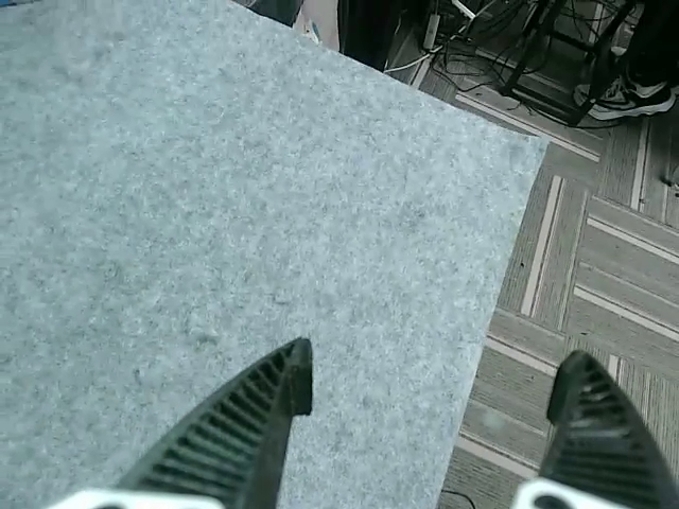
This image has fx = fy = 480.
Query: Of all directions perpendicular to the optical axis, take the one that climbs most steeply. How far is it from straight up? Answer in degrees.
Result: 64°
